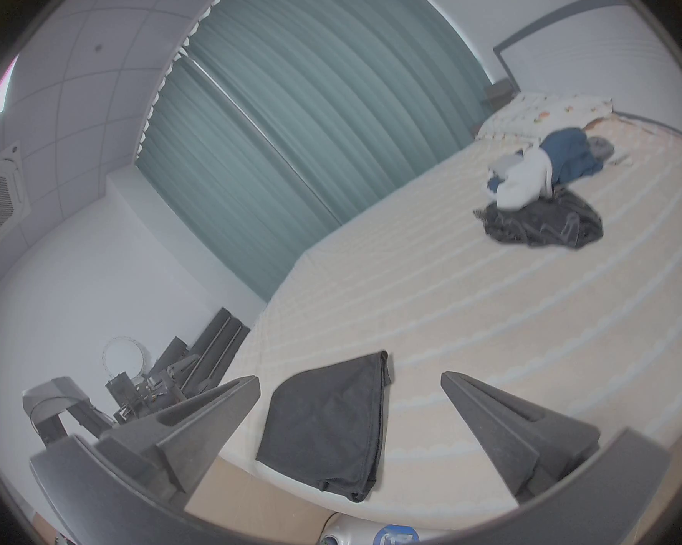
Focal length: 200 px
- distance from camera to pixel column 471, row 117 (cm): 108.3
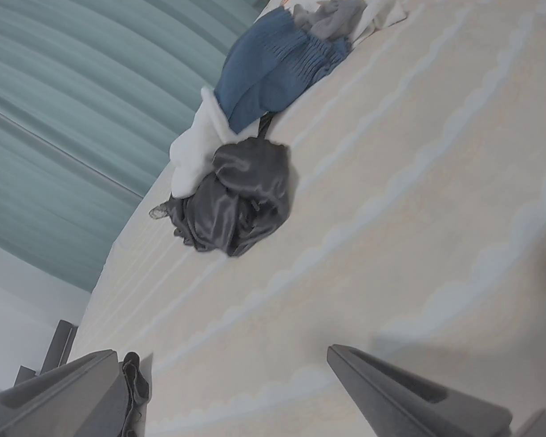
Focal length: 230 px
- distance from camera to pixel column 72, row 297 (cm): 187.7
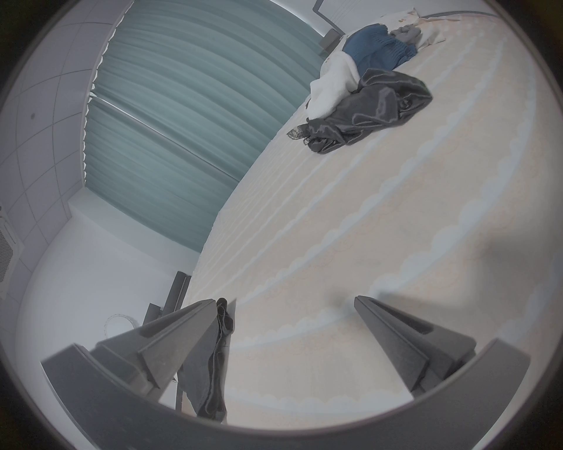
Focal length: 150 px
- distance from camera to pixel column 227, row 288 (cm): 34.7
